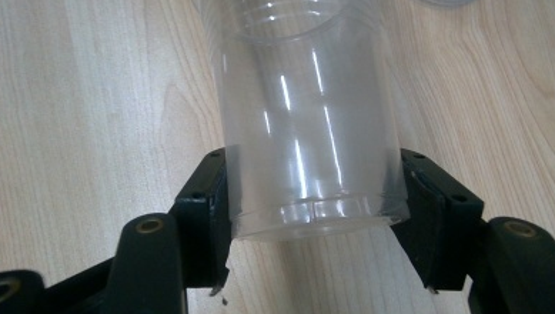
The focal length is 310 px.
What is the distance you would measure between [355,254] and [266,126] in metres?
0.118

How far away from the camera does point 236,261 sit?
0.536ft

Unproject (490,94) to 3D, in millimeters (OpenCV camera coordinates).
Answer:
(129, -38, 185)

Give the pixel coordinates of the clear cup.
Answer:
[308,120]

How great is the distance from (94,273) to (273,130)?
51 mm

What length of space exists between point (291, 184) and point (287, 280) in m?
0.106

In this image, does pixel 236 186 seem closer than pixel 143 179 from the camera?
Yes

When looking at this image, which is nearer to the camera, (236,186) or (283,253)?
(236,186)

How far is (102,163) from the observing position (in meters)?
0.164

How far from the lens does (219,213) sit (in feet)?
0.253

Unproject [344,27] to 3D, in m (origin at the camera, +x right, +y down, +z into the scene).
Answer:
(0.018, -0.034, 0.080)

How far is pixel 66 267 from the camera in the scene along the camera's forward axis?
0.157 metres

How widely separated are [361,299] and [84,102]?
0.183 metres

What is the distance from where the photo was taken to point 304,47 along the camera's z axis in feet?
0.256

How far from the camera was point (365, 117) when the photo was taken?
81mm

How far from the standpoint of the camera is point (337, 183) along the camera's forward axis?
0.249ft

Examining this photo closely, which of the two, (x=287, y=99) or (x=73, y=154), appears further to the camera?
(x=73, y=154)

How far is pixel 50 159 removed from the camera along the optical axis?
0.162 meters
